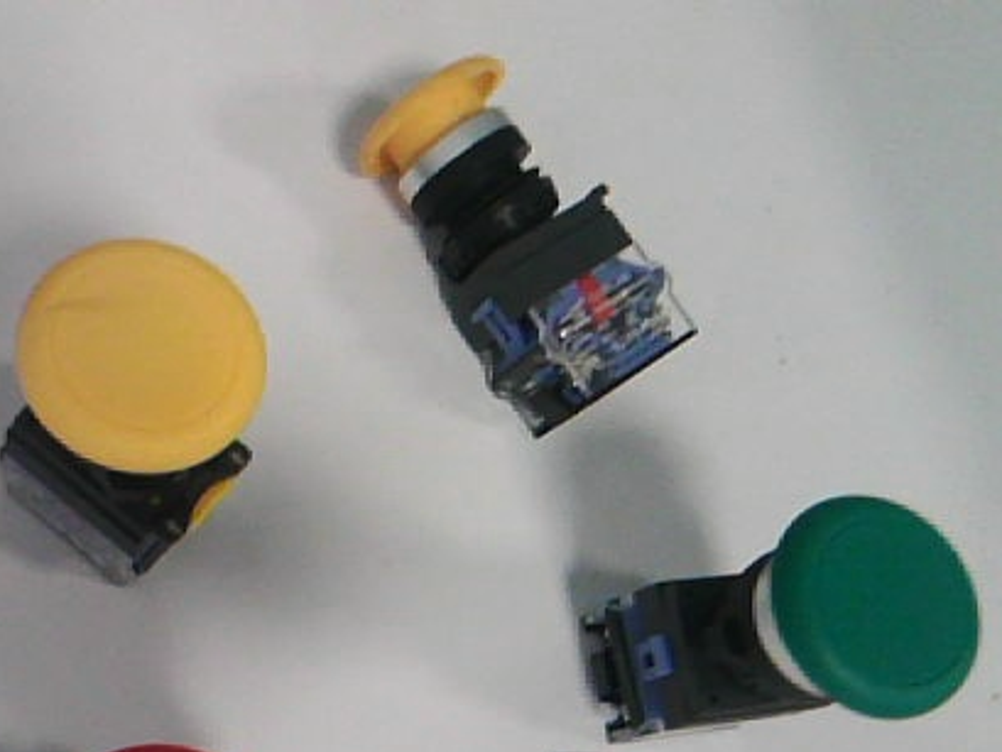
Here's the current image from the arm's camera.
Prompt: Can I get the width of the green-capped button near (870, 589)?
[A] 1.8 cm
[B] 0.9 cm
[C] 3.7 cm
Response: C

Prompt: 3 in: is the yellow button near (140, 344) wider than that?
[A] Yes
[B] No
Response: B

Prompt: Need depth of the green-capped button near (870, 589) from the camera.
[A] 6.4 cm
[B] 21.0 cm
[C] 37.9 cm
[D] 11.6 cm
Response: B

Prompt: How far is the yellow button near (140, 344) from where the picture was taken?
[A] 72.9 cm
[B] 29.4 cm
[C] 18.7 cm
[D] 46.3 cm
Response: C

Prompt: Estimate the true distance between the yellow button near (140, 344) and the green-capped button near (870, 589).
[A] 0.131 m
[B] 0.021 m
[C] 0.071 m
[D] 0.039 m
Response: A

